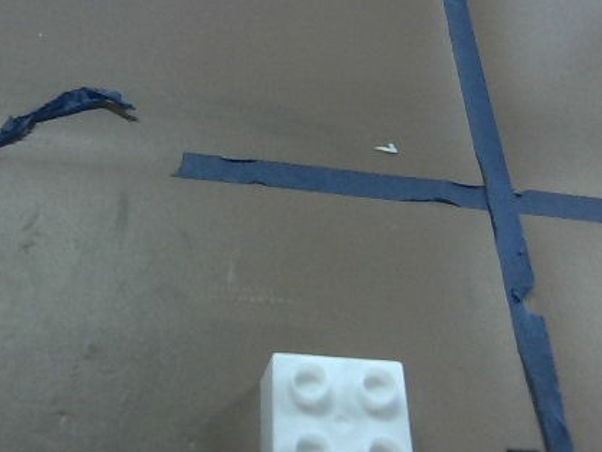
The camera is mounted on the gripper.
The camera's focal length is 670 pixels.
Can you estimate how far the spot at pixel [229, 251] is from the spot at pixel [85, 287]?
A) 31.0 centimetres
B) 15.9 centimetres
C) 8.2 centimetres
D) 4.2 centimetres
D)
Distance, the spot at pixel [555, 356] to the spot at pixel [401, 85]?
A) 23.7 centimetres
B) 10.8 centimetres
B)
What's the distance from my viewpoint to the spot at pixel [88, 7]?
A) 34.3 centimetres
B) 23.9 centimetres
B)
